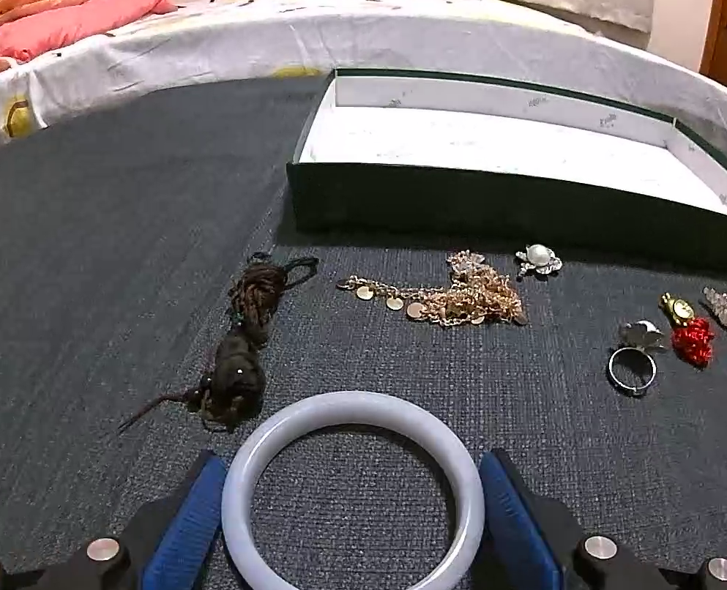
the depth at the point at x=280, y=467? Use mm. 120 mm, roughly.
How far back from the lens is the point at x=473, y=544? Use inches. That's 3.8 in.
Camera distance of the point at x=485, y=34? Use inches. 20.9 in from the camera.
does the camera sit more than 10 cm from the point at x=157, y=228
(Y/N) Y
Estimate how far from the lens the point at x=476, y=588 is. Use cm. Approximately 9.3 cm.
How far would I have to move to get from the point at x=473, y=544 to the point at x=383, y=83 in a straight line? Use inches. Estimated: 13.8 in.
